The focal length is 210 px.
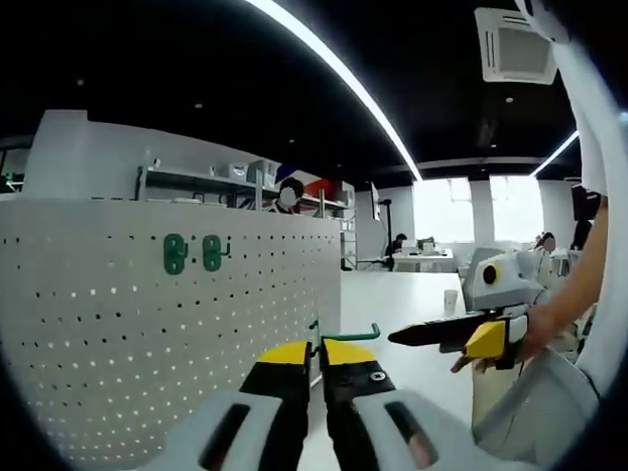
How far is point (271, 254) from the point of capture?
0.33 meters

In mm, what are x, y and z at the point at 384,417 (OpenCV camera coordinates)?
(21, 53, 43)

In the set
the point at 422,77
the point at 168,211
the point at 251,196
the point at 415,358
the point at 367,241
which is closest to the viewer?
the point at 168,211

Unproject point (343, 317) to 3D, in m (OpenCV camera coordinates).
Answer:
(0.124, 0.345, 0.852)

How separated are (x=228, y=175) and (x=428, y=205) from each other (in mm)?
4837

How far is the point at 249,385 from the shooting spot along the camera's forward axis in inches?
2.37

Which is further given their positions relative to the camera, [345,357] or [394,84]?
[394,84]

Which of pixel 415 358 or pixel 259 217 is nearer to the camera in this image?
pixel 259 217

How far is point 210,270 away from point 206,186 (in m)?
2.63

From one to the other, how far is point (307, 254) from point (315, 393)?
30.4cm

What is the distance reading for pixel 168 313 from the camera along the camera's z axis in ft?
0.61

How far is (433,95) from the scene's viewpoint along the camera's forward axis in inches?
85.25

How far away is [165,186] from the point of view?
2124 millimetres

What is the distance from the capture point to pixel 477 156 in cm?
371.9

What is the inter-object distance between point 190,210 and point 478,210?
6.12m

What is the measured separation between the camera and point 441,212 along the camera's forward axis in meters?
4.85

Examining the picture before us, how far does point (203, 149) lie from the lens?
2572 millimetres

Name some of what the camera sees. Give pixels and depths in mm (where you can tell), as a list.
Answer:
- white perforated pegboard panel [119, 337]
- green hook assembly [343, 337]
- white table [411, 297]: 1046 mm
